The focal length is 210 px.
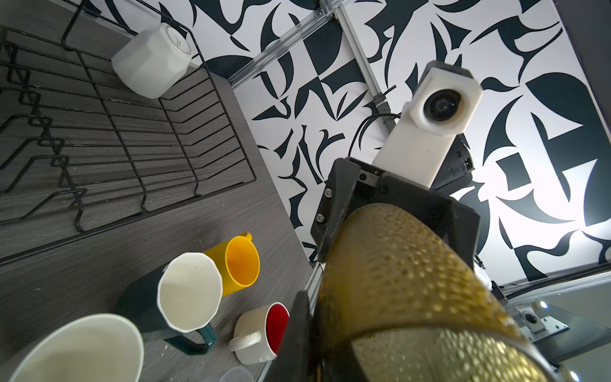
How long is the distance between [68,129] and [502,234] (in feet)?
3.359

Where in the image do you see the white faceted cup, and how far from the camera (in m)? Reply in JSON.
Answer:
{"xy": [152, 63], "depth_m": 0.358}

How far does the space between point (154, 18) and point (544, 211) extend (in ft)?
3.744

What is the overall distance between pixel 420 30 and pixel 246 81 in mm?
614

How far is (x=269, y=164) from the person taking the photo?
0.851 m

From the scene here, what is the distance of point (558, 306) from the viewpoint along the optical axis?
641 millimetres

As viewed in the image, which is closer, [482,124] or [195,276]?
[195,276]

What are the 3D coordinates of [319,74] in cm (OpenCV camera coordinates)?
(2.3, -35.9, 75.3)

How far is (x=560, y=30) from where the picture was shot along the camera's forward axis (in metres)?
0.565

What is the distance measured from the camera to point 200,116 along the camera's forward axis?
0.564 m

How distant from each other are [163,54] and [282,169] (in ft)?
1.715

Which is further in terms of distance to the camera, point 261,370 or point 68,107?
point 261,370

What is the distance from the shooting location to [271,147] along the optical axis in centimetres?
83.8

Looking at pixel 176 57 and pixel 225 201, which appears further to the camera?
pixel 225 201

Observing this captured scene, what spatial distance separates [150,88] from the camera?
1.276 feet

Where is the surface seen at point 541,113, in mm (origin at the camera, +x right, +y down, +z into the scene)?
(644, -182, 599)

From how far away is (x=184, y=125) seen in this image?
0.500 m

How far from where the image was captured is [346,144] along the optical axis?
2.490 ft
